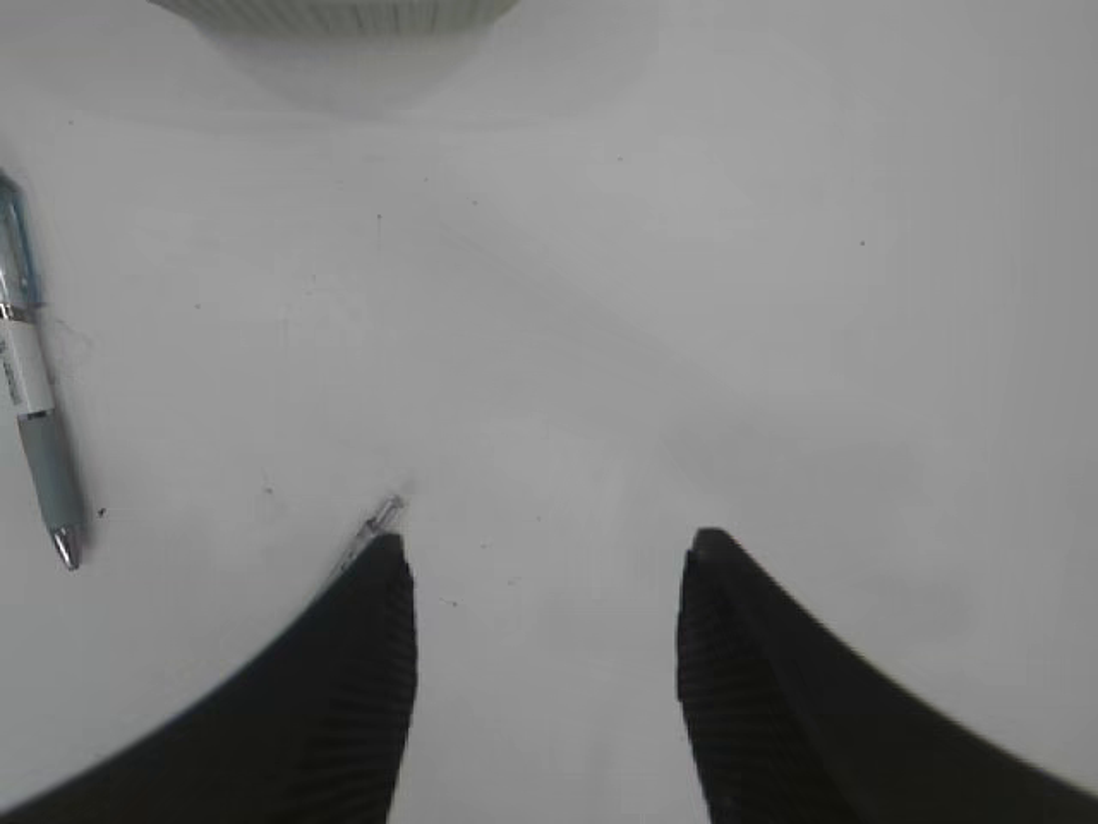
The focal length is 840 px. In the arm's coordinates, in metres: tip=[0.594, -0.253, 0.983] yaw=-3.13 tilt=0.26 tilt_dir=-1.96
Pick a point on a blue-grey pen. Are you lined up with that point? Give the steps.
Blue-grey pen: at (21, 351)
Going straight down, the gripper lands at: (479, 350)
Offset right in the image ≈ -0.152 m
Offset up in the image ≈ 0.004 m
Image right, in the arm's axes = (cos(yaw), sin(yaw)) = (cos(-3.13), sin(-3.13)) = (-1.000, -0.012)
Image up, in the arm's axes = (-sin(yaw), cos(yaw)) = (0.012, -1.000)
Move = offset right × image right + offset up × image up = -0.152 × (-1.000, -0.012) + 0.004 × (0.012, -1.000) = (0.152, -0.002) m
Goal = tip + move = (0.594, -0.253) + (0.152, -0.002) = (0.746, -0.255) m
Distance to move = √(0.152² + (-0.002)²) = 0.152 m
Lined up (within 0.02 m)? 0.152 ≥ 0.02, so no
